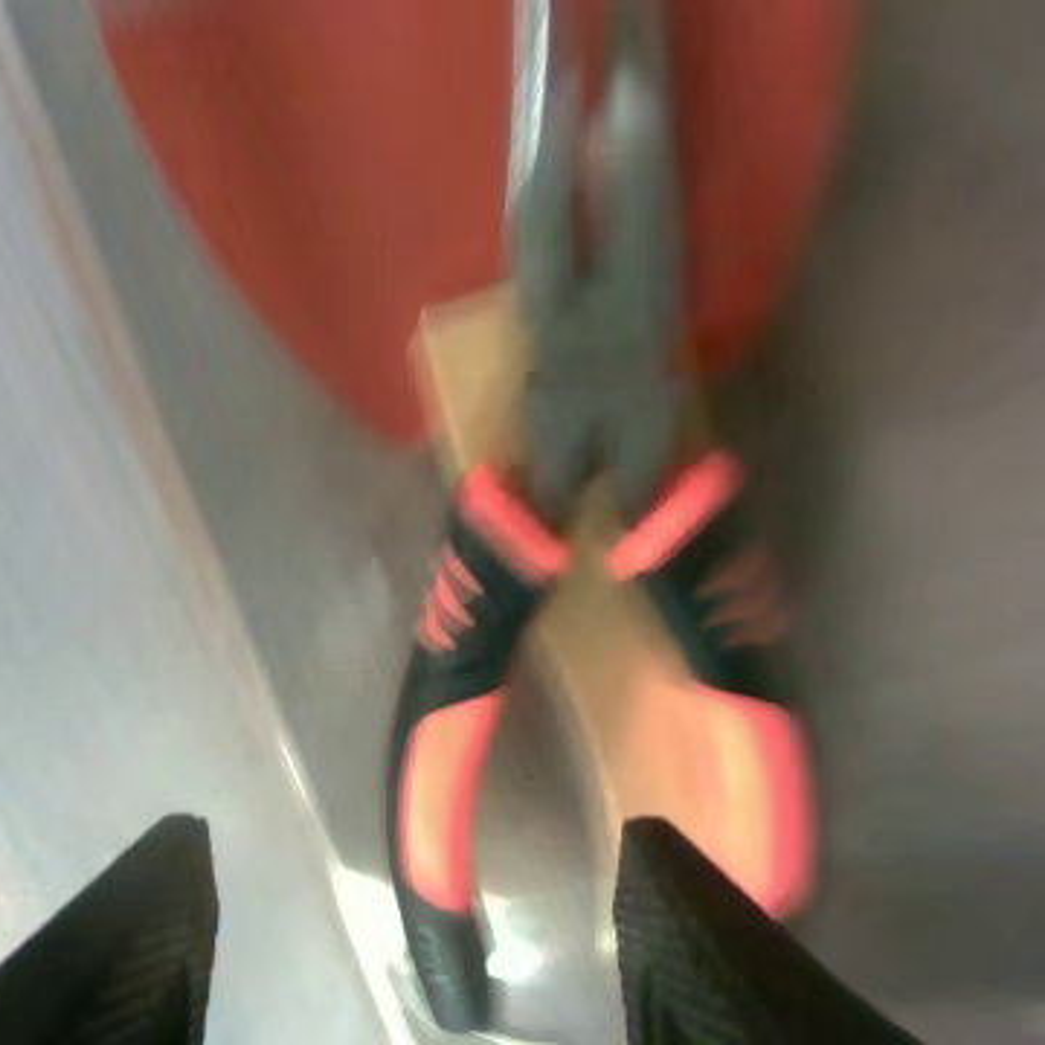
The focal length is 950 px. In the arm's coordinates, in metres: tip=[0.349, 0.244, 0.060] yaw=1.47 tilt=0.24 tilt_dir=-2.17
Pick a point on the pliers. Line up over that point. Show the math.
Pliers: at (596, 294)
Spot straight below the gripper: (470, 680)
Gap right in the picture ≈ 0.014 m
Gap up in the picture ≈ 0.053 m
Picture right, in the arm's axes = (cos(yaw), sin(yaw)) = (cos(1.47), sin(1.47)) = (0.101, 0.995)
Picture up, in the arm's axes = (-sin(yaw), cos(yaw)) = (-0.995, 0.101)
Move = gap right * picture right + gap up * picture up = 0.014 * (0.101, 0.995) + 0.053 * (-0.995, 0.101) = (-0.051, 0.019) m
Target = tip + move = (0.349, 0.244) + (-0.051, 0.019) = (0.298, 0.263) m
Distance to move = sqrt((-0.051)^2 + 0.019^2) = 0.054 m
Already lined up (within 0.02 m)? 0.054 >= 0.02, so no
